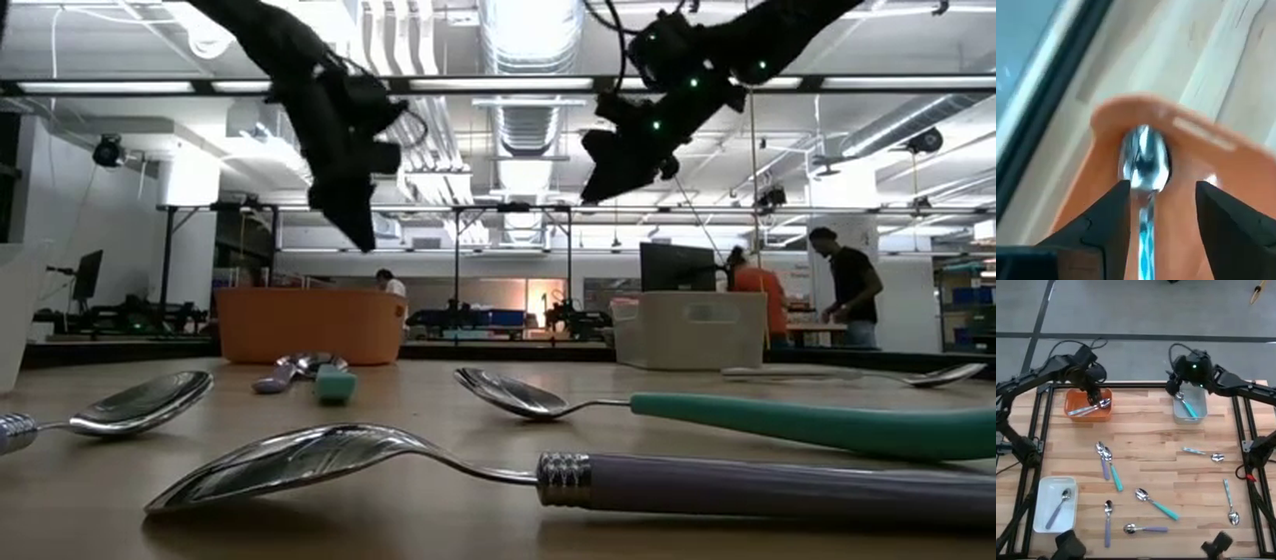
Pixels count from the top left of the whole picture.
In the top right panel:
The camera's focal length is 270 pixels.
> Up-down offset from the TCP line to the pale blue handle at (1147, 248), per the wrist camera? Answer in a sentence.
The vertical component of the pale blue handle at (1147, 248)'s offset from the gripper axis, in the wrist image, is 102mm down.
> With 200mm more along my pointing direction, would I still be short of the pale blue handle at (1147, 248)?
No
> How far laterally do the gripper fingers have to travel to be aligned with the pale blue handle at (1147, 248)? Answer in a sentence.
To line the gripper up with the pale blue handle at (1147, 248), it needs to move 4mm to the left.
